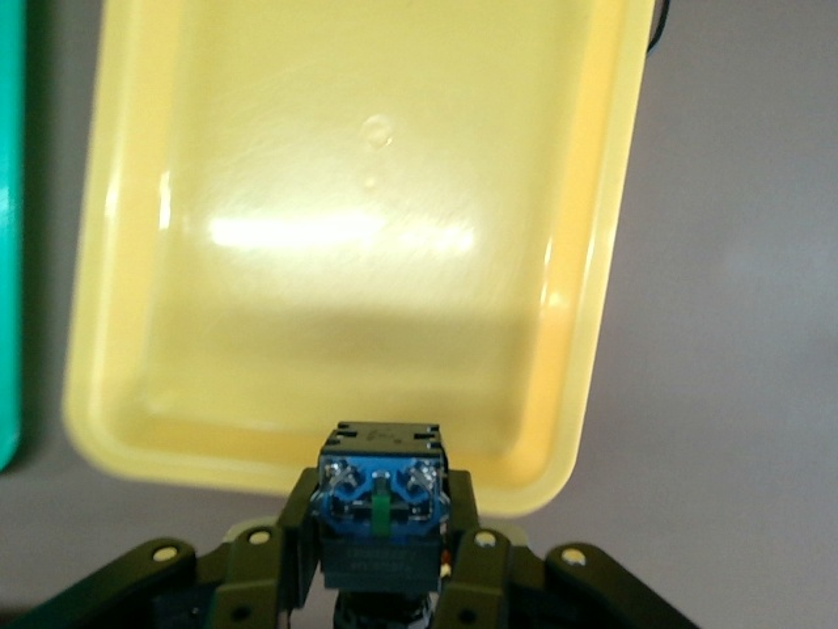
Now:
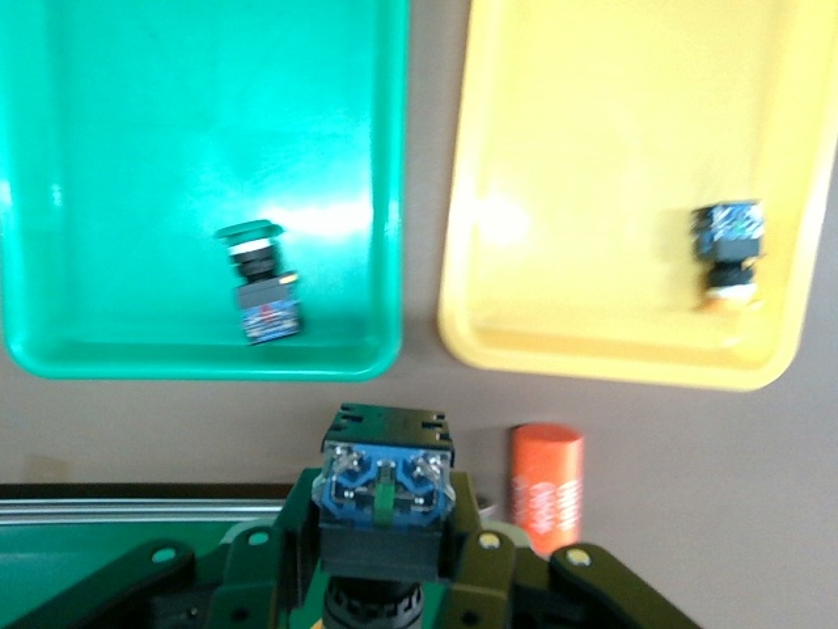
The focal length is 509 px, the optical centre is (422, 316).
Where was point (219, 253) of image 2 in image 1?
out of view
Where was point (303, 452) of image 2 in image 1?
out of view
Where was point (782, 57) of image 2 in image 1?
[569, 80]
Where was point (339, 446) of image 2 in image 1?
moved
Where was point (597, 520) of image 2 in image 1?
out of view
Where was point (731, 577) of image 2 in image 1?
out of view
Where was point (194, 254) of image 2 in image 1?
out of view
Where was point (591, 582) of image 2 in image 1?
on the gripper
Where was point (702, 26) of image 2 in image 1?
[461, 36]
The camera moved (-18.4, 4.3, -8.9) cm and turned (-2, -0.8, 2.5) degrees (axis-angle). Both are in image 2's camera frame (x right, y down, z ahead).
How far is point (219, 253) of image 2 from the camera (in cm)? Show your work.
Same point in image 1: out of view, so can't triangulate
Depth ≈ 35.0 cm
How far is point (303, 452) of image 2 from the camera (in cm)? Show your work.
Same point in image 1: out of view, so can't triangulate
Depth ≈ 37.1 cm
